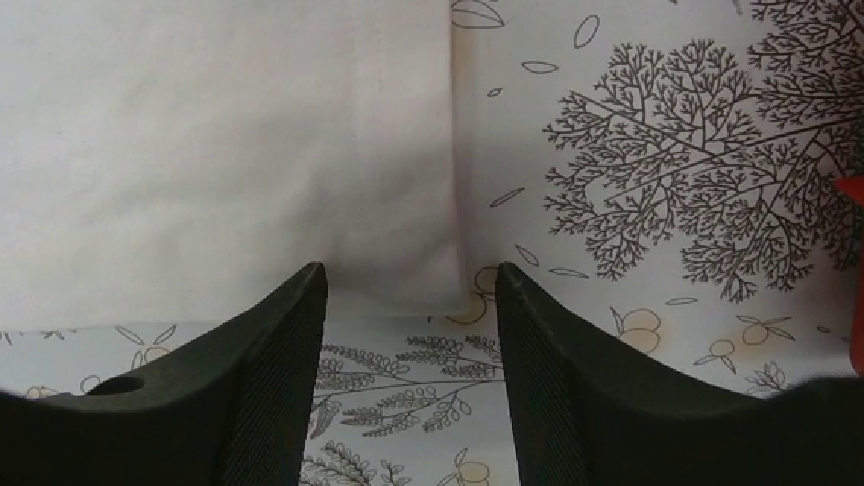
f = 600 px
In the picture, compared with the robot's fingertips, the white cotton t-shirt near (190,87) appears higher.
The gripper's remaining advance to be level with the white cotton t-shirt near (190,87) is 2.7 centimetres.
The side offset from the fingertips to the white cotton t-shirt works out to 5.1 centimetres left.
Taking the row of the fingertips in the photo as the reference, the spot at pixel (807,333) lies below it.
